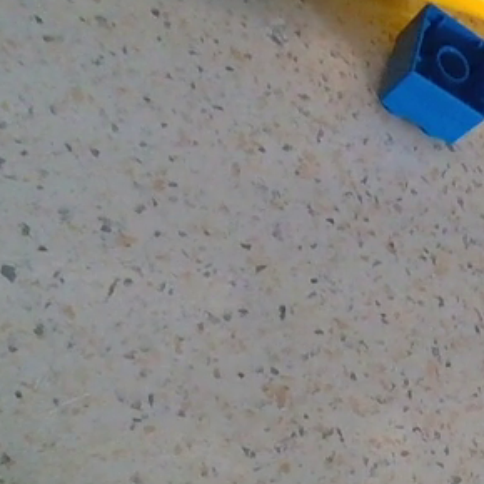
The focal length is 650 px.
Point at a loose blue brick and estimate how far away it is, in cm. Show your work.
Pixel: (441, 72)
Edges: (416, 124), (470, 30)
Span in the image = √((470 − 416)² + (124 − 30)²) = 108 px
Physical span ≈ 3.8 cm
Distance = focal length × physical span ÷ span in the image = 650 × 3.8 ÷ 108 = 22.9 cm
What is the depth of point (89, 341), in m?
0.163
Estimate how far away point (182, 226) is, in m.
0.182
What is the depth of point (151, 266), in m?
0.175
